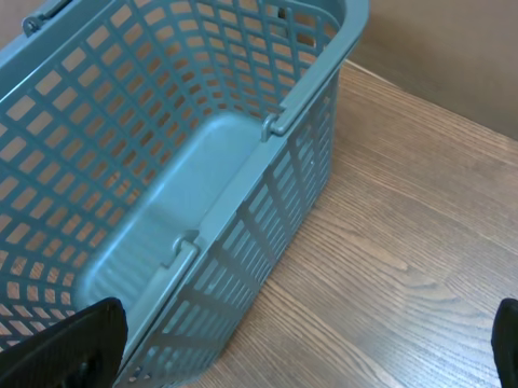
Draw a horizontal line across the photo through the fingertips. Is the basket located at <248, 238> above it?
yes
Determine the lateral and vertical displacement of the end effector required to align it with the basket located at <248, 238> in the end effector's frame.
left 48 millimetres, then down 99 millimetres
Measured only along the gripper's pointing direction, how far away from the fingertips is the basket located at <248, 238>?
~190 millimetres
